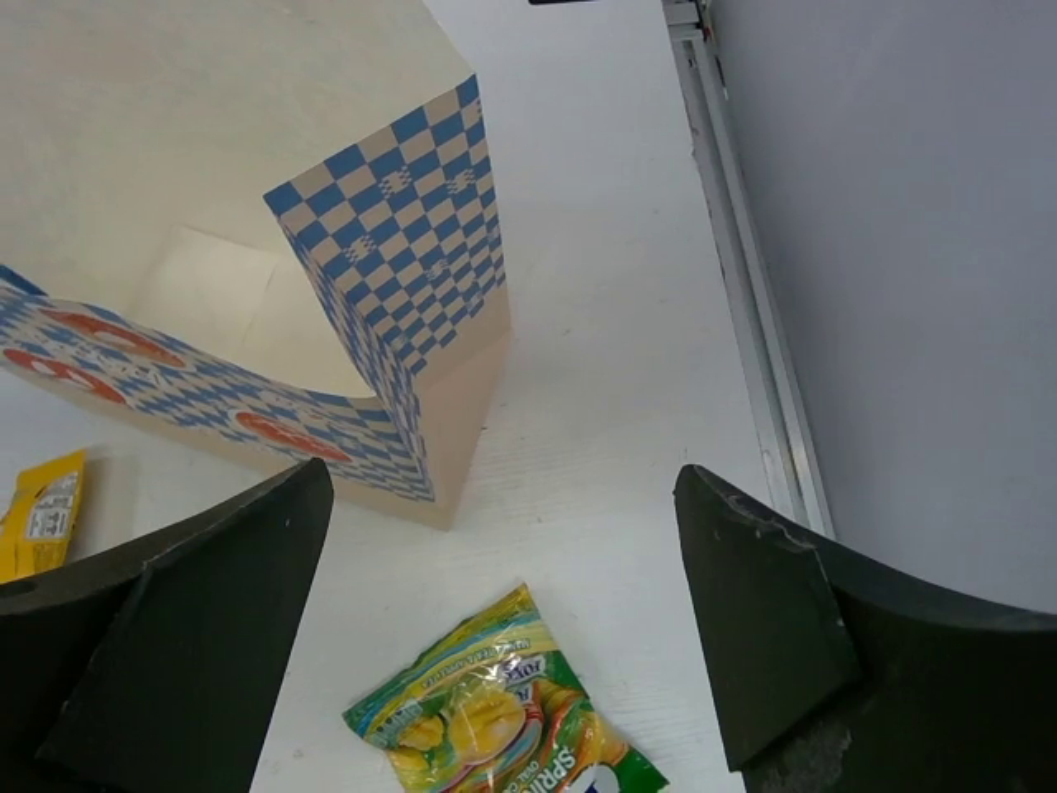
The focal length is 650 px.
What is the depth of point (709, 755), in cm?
40.5
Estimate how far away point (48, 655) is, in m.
0.06
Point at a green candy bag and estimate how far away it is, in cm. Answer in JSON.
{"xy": [489, 714], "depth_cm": 37.1}
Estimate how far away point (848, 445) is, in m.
0.45
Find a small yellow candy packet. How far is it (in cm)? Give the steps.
Location: (38, 521)
Opposite edges: (10, 507), (73, 524)
Size in the image = sqrt((73 - 10)^2 + (524 - 507)^2) = 65 px
Real size: about 4.3 cm
Distance = focal length * real size / size in the image = 650 * 4.3 / 65 = 43.0 cm
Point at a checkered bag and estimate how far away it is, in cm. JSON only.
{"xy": [390, 222], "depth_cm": 24.0}
